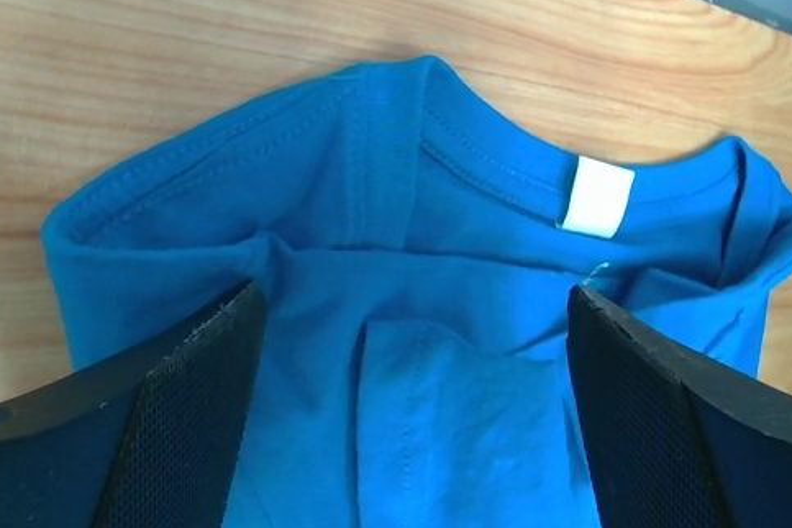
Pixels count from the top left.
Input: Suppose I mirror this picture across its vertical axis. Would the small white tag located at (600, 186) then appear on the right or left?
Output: left
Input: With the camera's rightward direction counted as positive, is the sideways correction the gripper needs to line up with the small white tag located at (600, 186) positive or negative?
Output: positive
